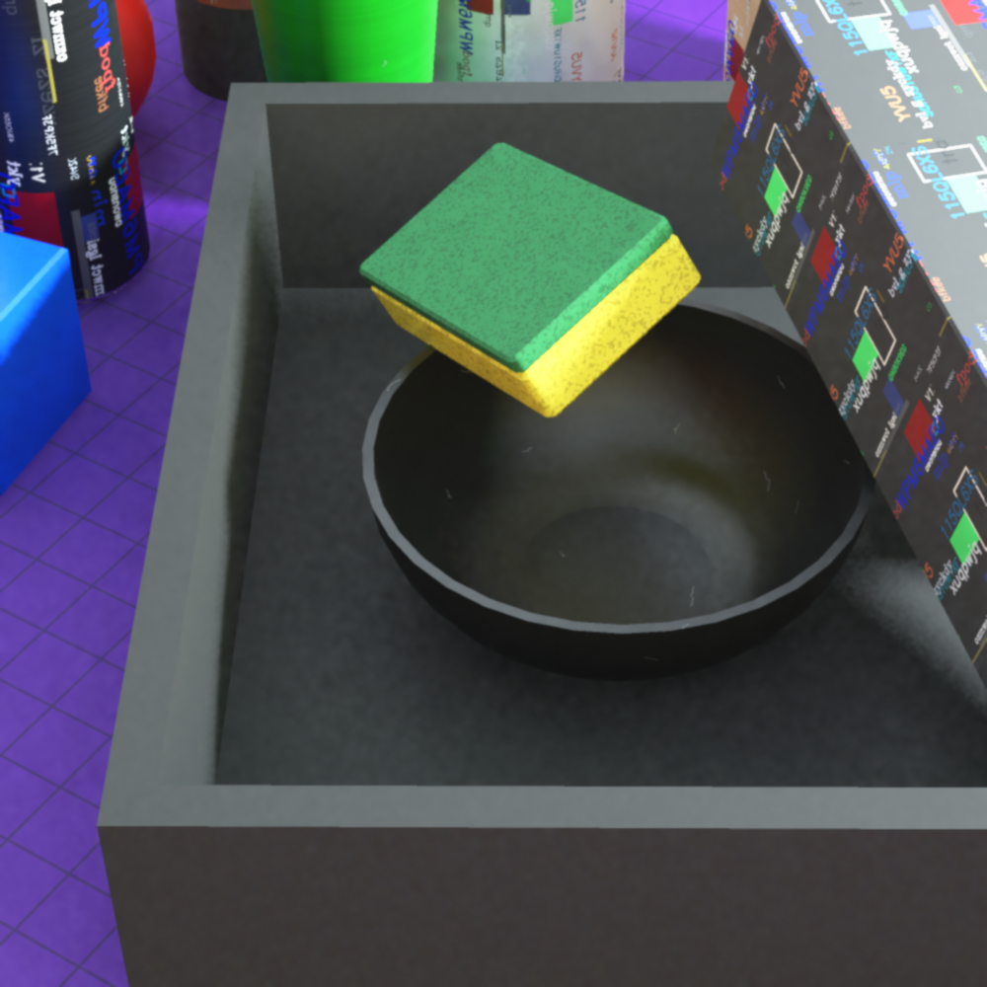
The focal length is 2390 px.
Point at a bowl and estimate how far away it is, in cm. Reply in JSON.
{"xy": [623, 499], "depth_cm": 70.6}
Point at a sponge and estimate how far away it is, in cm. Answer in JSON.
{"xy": [531, 276], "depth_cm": 64.6}
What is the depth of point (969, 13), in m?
0.654
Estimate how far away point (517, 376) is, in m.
0.632
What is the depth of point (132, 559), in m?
0.702
